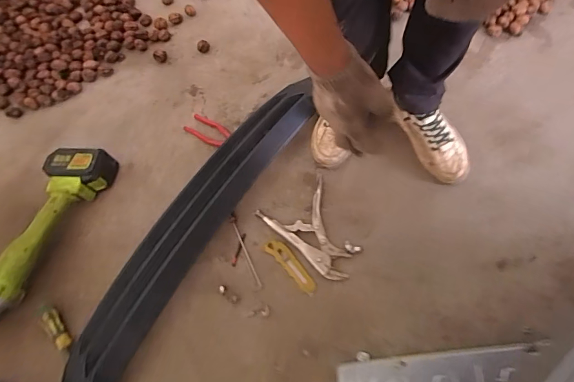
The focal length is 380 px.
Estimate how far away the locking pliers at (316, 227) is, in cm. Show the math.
Edges: (256, 211), (348, 278)
Physical span parallel to the image plane: about 23.0 cm
Span in pixels = sqrt((348 - 256)^2 + (278 - 211)^2) = 114 px
Distance from the camera = focal length * physical span / span in pixels = 380 * 23.0 / 114 = 76.7 cm
